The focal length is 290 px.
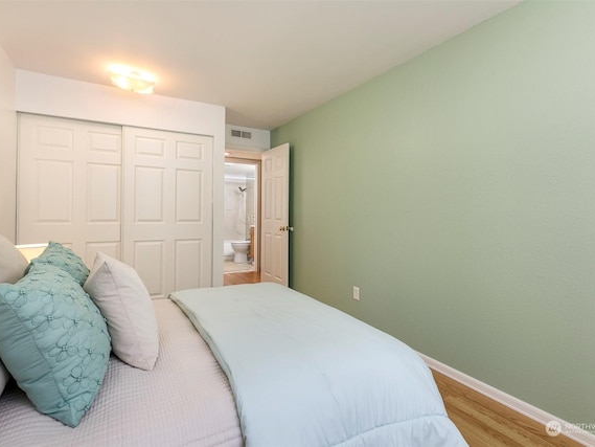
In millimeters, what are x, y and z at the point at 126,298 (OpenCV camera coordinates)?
(-641, 281, 1075)

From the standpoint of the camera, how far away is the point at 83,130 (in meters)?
2.88

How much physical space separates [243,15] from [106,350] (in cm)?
200

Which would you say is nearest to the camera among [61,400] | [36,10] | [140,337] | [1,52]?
[61,400]

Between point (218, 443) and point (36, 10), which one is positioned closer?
point (218, 443)

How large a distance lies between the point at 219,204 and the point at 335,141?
1530 millimetres

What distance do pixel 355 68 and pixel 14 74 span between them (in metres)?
3.00

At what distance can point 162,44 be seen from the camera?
220cm

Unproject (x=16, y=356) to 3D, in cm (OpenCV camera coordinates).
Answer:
(-73, 35, 74)

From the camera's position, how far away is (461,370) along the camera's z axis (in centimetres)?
208

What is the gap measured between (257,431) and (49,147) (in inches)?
128

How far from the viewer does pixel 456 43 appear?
82.4 inches

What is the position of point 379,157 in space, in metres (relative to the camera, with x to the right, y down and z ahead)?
(0.74, -0.60, 2.70)

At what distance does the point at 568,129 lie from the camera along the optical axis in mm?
1606

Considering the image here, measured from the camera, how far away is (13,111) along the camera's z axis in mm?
2511

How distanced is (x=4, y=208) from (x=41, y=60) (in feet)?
4.20

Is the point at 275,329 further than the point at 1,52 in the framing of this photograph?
No

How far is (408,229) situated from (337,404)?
1.77 m

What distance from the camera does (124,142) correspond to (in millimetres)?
3012

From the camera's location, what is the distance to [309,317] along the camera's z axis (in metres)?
1.46

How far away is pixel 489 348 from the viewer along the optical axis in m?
1.92

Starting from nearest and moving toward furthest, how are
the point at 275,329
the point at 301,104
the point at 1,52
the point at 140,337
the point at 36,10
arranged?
1. the point at 140,337
2. the point at 275,329
3. the point at 36,10
4. the point at 1,52
5. the point at 301,104

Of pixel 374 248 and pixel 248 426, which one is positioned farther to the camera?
pixel 374 248
